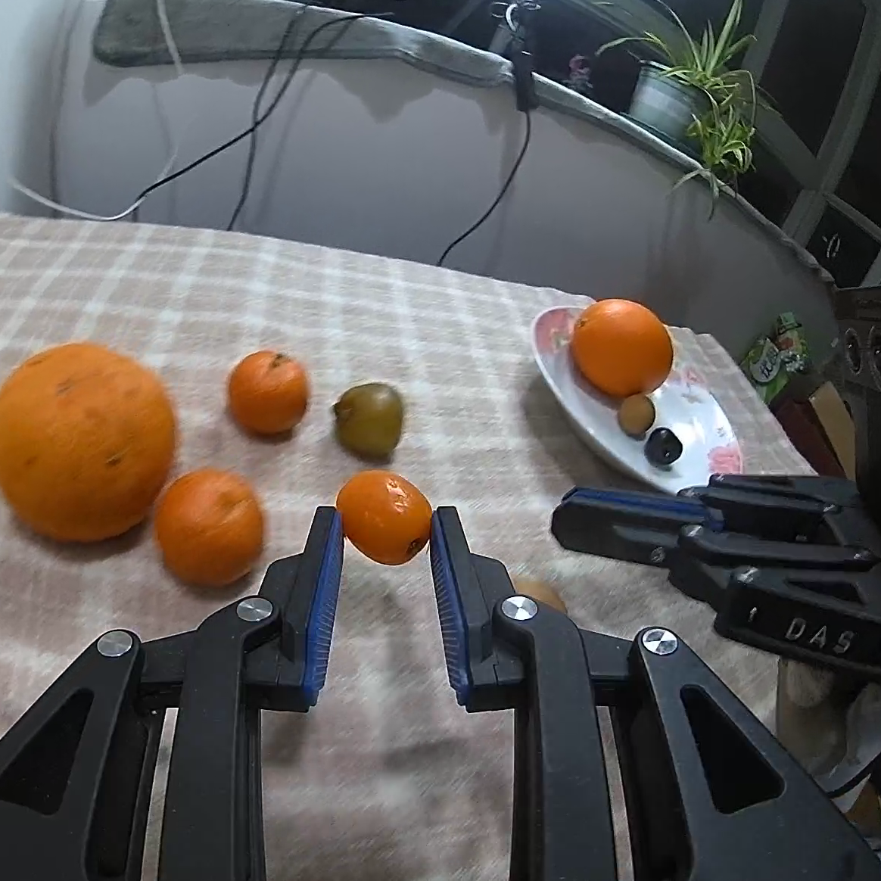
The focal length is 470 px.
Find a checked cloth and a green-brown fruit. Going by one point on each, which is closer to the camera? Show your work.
Checked cloth: pixel (169, 293), depth ≈ 25.6 cm
Green-brown fruit: pixel (370, 418), depth ≈ 20.1 cm
Comparison: 20.1 < 25.6
Answer: green-brown fruit
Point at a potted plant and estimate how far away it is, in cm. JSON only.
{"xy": [692, 88], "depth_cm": 42.9}
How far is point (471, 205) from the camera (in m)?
0.51
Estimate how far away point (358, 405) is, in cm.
20.3
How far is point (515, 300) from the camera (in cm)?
38.1
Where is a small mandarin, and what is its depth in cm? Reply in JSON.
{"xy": [385, 516], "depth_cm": 11.8}
